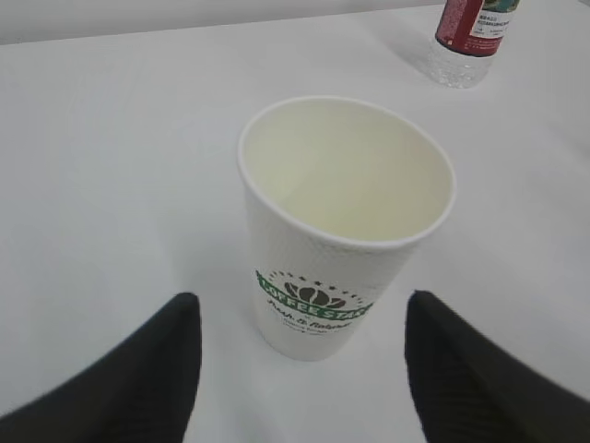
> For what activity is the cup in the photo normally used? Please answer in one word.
Drinking
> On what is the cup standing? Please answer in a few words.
On a white surface
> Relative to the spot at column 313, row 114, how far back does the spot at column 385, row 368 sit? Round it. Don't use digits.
four centimetres
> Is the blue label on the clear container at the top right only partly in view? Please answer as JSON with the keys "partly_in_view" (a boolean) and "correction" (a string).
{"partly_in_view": true, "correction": "The label on the clear container is red, not blue."}
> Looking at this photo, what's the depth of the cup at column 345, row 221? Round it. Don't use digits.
twenty-four centimetres
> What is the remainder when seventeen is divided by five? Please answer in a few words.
The remainder is two
